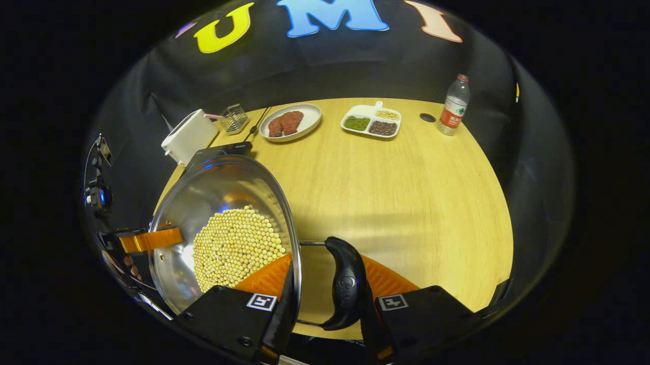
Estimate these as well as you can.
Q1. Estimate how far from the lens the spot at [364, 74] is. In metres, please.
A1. Close to 0.338 m.

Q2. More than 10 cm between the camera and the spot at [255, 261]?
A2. Yep.

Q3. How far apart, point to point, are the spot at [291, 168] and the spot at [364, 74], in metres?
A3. About 0.340 m apart.

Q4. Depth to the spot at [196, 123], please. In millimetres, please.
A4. Looks like 391 mm.

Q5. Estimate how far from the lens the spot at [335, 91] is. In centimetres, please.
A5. Around 40.2 cm.

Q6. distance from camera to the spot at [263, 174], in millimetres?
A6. It's 158 mm away.

